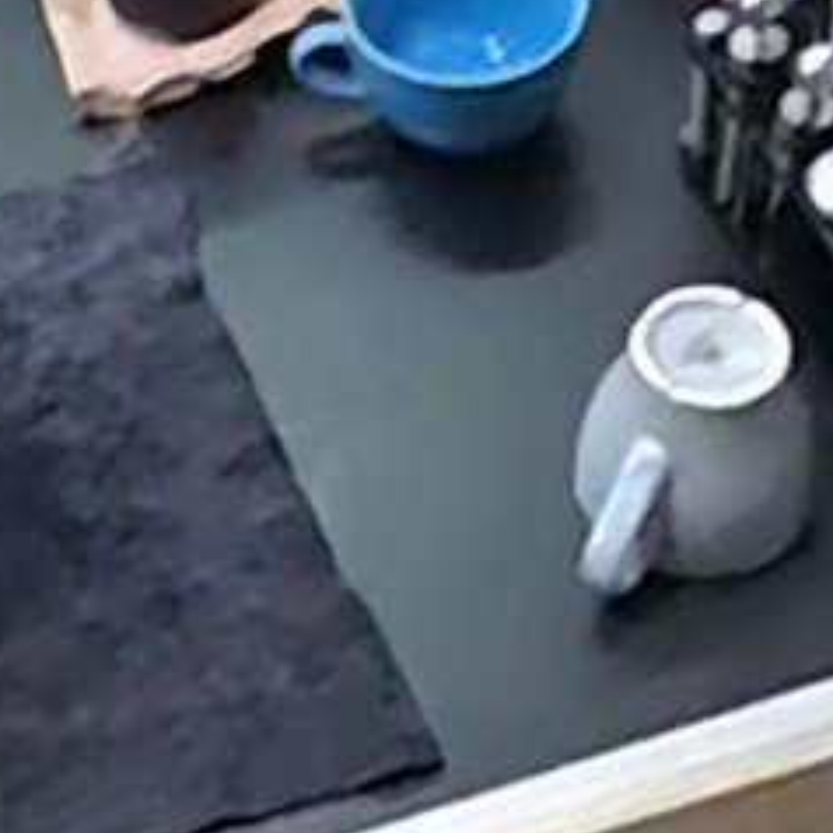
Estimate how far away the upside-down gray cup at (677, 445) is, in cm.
70.8
